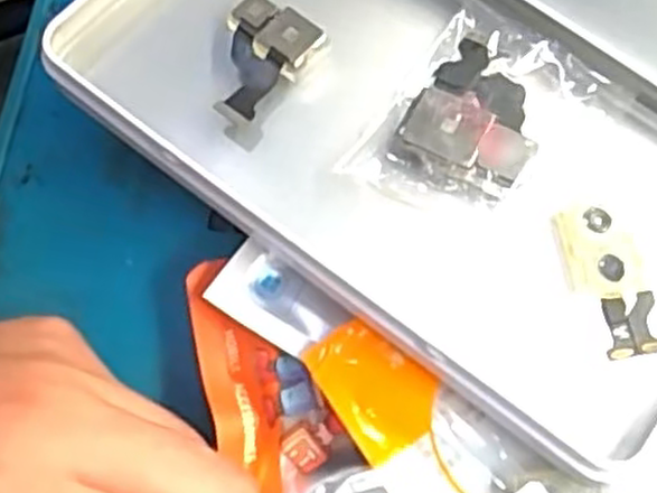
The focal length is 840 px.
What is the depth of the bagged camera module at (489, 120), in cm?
23.7
